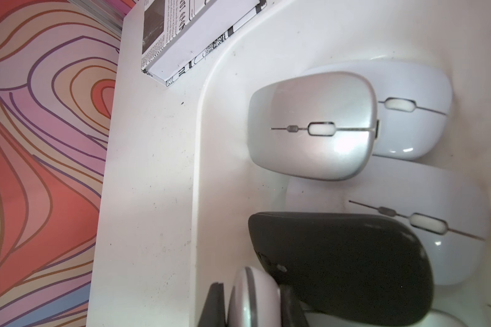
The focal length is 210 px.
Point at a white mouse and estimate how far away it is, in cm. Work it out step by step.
Location: (253, 325)
Edge pixels: (227, 318), (280, 317)
Span in the image = √((280 − 227)² + (318 − 317)²) = 53 px
Actual span ≈ 1.8 cm
Depth = focal length × actual span ÷ span in the image = 210 × 1.8 ÷ 53 = 7.1 cm
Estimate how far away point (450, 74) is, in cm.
11.4
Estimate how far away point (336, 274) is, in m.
0.10
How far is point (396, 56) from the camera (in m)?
0.14
